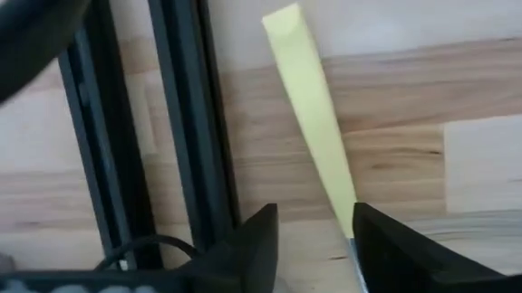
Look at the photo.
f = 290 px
Q1. Along the tool's pointing axis, how far past the tip is the yellow-handled knife at (312, 108)?
A1. 1.8 inches

Q2. In the wrist camera, up or down from the end effector centerline, how far is the yellow-handled knife at (312, 108)?
A2. 1.3 inches up

